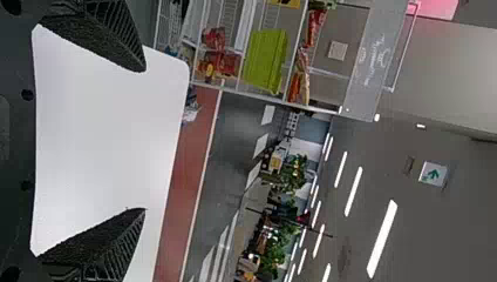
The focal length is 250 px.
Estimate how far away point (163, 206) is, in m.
0.566
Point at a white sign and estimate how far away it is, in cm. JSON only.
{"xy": [434, 172], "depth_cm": 272.5}
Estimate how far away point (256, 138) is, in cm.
638.9
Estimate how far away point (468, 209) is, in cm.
235.9
